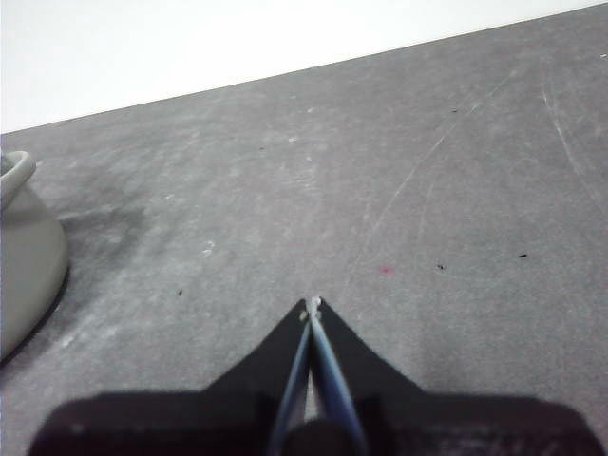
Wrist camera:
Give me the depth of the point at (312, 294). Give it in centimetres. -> Roughly 29.9 cm
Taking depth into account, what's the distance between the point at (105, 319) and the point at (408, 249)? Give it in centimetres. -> Roughly 23.3 cm
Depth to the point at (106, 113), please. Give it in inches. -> Roughly 31.0 in
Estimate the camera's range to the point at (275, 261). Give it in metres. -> Roughly 0.336 m
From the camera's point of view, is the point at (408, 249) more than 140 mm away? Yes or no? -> Yes
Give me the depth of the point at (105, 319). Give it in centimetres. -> Roughly 32.6 cm
